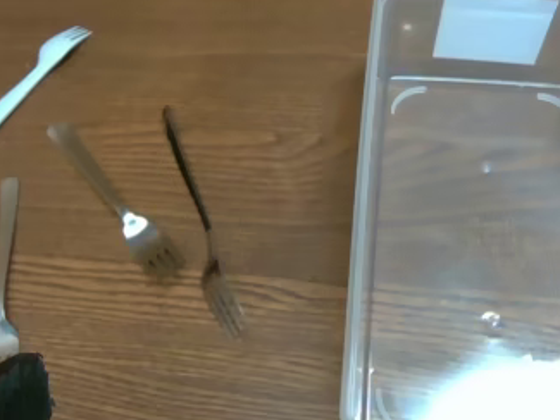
Question: Find the distance between the surface at (145, 100) and the camera. A rough figure will do. Write numbers in words.
Answer: Nineteen inches

Question: In this picture, how far from the camera is the surface at (204, 119)? A rough figure will do. Write numbers in words.
Answer: Eighteen inches

Question: What's the distance from my viewpoint to the surface at (6, 105)? A rough figure will do. Write numbers in words.
Answer: Nineteen inches

Question: Where along the depth axis is the surface at (168, 236), counting from the camera? A rough figure will do. Write numbers in words.
Answer: Sixteen inches

Question: Less than 30 inches from the camera: is that where the surface at (18, 73) is? Write 1 for yes and 0 for no.
Answer: 1

Question: How far into the scene is the surface at (154, 279), counting from the camera? A rough figure will do. Write numbers in words.
Answer: Fifteen inches

Question: In three-dimensional space, how far apart are the surface at (535, 40) and the surface at (204, 119)? A rough figure will do. Write numbers in words.
Answer: Ten inches

Question: Taking depth into account, what's the distance between the surface at (145, 100) and the surface at (168, 236)? A rough figure will do. Write numbers in words.
Answer: Five inches

